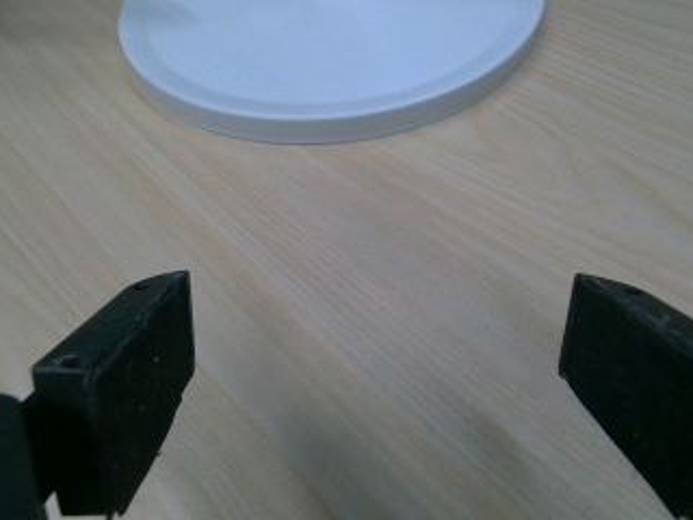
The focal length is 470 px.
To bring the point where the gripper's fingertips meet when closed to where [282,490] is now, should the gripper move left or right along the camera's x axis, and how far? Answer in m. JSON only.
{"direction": "left", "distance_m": 0.021}

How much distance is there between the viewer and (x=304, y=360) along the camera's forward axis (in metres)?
0.135

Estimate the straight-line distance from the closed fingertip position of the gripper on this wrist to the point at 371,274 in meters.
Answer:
0.038

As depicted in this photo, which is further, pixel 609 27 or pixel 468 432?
pixel 609 27

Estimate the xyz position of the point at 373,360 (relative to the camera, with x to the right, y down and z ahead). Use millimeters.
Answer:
(8, 29, 134)

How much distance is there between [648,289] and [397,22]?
0.152 m

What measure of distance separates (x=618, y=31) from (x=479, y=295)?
0.529 feet

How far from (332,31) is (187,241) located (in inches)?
4.77

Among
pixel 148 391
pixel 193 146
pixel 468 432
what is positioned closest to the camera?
pixel 148 391

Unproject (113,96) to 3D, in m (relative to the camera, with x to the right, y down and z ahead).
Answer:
(-0.107, -0.075, 0.212)

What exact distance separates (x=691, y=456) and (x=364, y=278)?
0.095 m

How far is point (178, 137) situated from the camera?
19.3cm

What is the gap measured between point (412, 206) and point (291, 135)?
5.6cm

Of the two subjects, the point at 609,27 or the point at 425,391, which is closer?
the point at 425,391

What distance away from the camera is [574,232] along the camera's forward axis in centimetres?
15.7

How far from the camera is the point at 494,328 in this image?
0.454 ft

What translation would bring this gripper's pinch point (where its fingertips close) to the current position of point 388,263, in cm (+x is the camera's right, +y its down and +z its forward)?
(0.8, -0.5, 4.1)

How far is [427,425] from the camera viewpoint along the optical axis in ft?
0.406

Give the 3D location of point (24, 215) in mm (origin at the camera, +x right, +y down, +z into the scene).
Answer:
(-122, -17, 173)

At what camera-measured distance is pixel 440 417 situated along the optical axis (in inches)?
4.92

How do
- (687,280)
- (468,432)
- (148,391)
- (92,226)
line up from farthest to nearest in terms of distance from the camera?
(92,226) > (687,280) > (468,432) > (148,391)

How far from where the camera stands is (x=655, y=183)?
16.7cm

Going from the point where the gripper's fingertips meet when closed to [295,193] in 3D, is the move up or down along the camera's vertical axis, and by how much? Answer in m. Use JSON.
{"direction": "up", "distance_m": 0.031}

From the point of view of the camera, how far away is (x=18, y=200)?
0.178 meters

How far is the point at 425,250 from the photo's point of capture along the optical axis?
155mm

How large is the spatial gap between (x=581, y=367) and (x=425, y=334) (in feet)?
0.169

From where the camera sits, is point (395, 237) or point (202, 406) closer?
point (202, 406)
